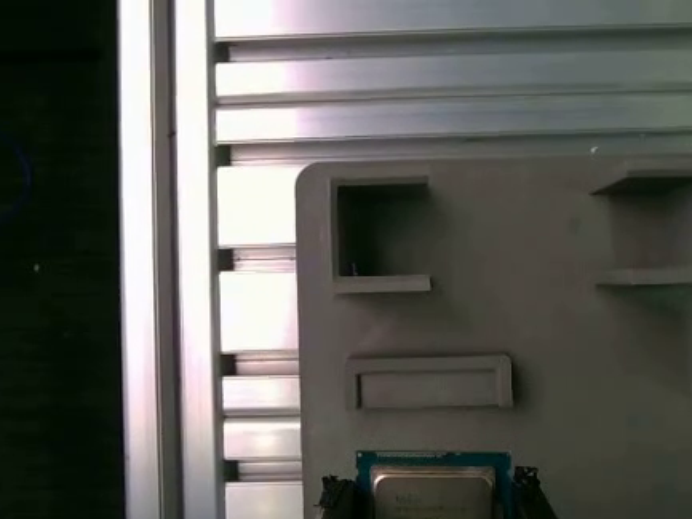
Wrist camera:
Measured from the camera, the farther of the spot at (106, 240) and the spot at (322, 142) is the spot at (106, 240).
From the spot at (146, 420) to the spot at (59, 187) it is 1.012m.
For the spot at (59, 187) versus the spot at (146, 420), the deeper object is the spot at (59, 187).
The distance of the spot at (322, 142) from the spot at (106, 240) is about 0.978m.
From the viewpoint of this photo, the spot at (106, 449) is 1.120m away.
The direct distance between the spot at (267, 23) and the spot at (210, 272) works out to 0.098m.
